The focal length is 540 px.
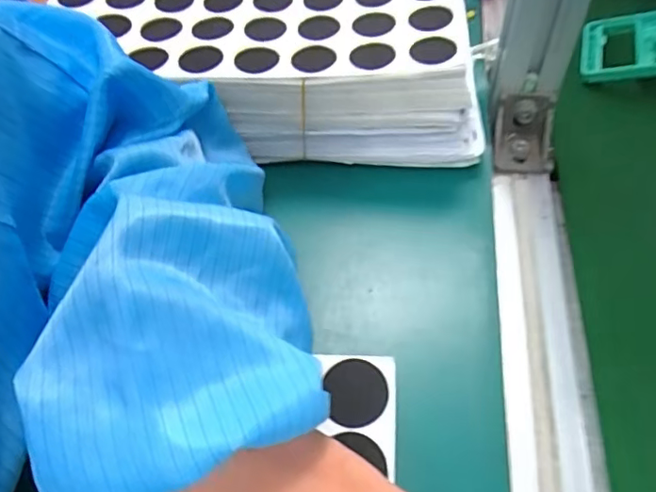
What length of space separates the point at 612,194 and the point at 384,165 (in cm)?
31.9

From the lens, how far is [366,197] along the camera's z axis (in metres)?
0.380

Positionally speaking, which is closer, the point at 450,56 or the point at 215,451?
the point at 215,451

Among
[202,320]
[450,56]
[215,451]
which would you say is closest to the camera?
[215,451]

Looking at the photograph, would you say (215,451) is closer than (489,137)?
Yes

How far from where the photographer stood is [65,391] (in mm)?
168

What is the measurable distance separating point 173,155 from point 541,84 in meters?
0.263

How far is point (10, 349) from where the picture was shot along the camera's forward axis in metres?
0.215

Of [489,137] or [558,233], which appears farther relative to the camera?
[489,137]

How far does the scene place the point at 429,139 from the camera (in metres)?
0.364

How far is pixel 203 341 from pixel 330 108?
21.5 centimetres

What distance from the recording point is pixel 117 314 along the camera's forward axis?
0.170m

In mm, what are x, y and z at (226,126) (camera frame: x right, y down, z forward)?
(-68, -80, 359)

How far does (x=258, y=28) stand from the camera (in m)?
0.358

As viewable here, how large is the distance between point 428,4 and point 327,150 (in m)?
0.125

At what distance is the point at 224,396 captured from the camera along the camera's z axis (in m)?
0.170

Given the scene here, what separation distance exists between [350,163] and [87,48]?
0.602 feet

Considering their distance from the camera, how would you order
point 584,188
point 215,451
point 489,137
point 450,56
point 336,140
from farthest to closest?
point 584,188
point 489,137
point 336,140
point 450,56
point 215,451

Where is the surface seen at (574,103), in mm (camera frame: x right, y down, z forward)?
(217, -126, 483)

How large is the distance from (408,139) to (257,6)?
14.9 centimetres

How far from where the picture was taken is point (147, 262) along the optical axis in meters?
0.185

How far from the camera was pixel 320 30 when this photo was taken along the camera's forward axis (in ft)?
1.198

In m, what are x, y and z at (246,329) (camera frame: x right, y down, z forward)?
(-0.028, 0.029, 0.187)
